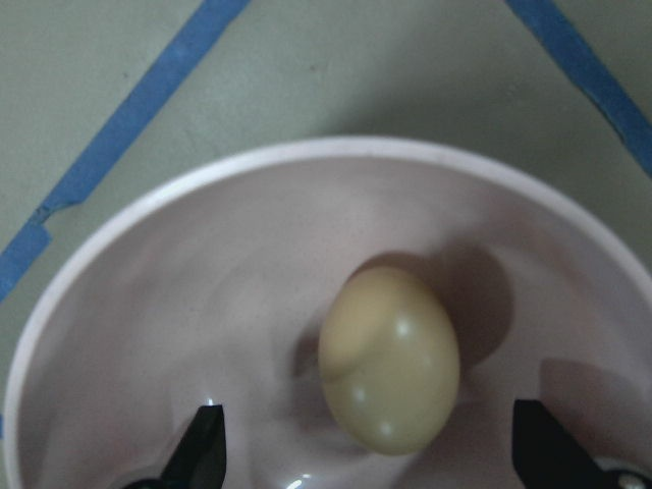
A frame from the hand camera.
The depth of the tan egg located at <387, 357> is 0.134 meters.
The estimated depth of the spot at pixel <254, 320> from the camera is 0.160 meters.
The distance between the lens and the spot at pixel <317, 303> is 0.160 meters.
Of the spot at pixel <50, 296> and the spot at pixel <435, 45>, the one sitting further away is the spot at pixel <435, 45>.
The picture puts the spot at pixel <284, 252> at a depth of 0.151 meters.
